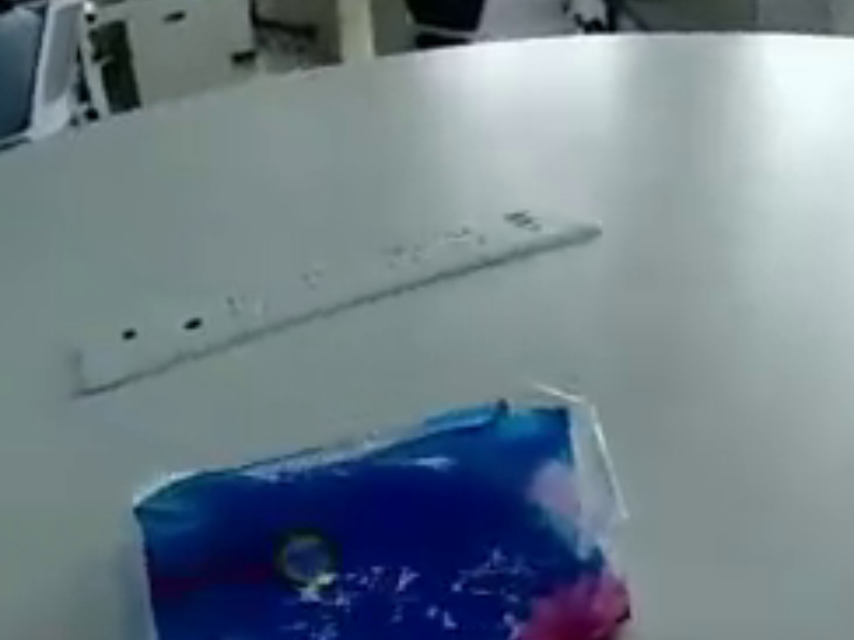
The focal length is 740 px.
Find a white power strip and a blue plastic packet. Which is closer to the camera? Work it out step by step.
White power strip: pixel (155, 340), depth ≈ 33.4 cm
Blue plastic packet: pixel (414, 575), depth ≈ 20.6 cm
Compare the depths: 20.6 < 33.4
Answer: blue plastic packet
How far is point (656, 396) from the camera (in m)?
0.288
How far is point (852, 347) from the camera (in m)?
0.313
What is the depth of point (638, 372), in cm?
30.2
